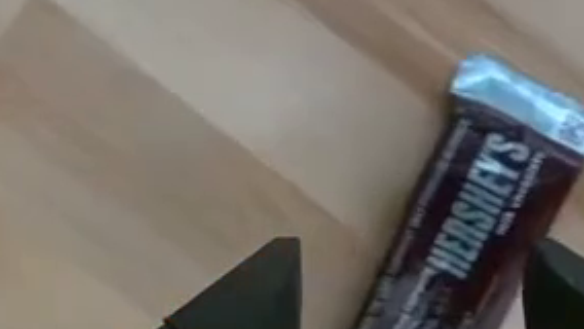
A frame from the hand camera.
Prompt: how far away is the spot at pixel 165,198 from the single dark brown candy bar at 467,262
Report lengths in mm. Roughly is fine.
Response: 71

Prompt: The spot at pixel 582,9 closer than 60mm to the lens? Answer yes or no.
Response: no

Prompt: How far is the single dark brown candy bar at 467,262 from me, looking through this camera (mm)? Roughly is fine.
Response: 137

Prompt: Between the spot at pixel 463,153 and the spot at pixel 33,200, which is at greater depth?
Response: spot at pixel 33,200

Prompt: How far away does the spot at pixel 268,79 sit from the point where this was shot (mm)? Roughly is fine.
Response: 154

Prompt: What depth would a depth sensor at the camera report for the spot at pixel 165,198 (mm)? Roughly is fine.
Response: 161

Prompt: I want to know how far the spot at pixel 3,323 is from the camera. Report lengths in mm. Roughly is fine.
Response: 170

